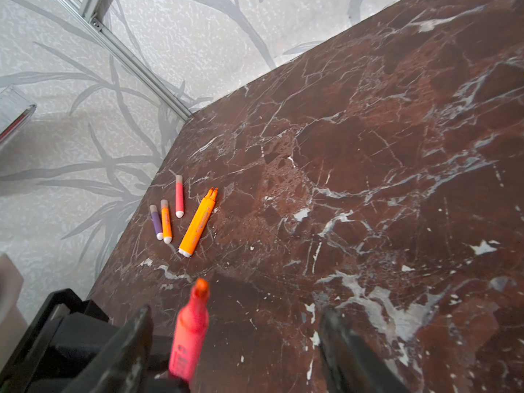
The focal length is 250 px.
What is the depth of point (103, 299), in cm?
53.8
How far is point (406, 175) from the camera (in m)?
0.24
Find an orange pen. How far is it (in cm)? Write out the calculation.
Location: (189, 243)
Edges: (183, 255), (214, 188)
Size in the image = √((214 - 183)² + (255 - 188)²) = 74 px
Physical size ≈ 12.4 cm
Distance = focal length · physical size / size in the image = 250 · 12.4 / 74 = 41.9 cm
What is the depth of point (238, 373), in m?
0.25
